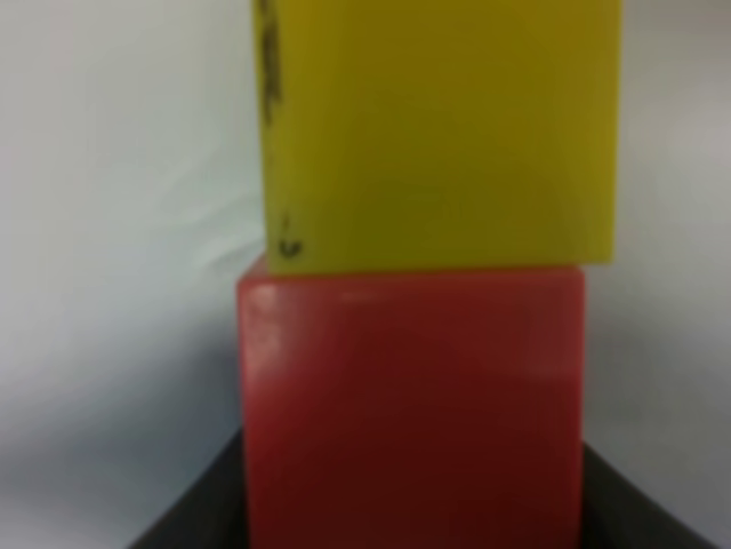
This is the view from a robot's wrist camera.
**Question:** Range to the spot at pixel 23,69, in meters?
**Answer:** 0.105 meters

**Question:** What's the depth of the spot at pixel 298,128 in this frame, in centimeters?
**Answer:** 7.7 centimeters

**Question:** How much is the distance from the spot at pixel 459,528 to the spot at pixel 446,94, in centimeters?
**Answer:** 5.3 centimeters

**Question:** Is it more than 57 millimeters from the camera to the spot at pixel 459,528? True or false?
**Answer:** true

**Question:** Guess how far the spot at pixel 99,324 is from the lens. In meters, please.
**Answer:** 0.111 meters

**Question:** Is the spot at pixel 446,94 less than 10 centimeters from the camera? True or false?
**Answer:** true

